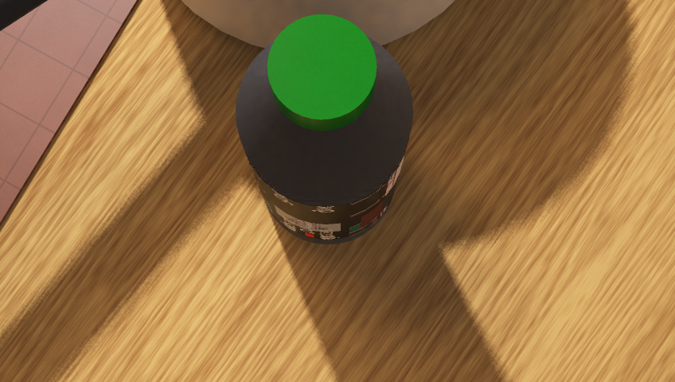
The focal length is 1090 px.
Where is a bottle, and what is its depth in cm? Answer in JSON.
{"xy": [325, 128], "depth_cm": 30.7}
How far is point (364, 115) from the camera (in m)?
0.318
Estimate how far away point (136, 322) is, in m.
0.444
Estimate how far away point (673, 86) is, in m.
0.461
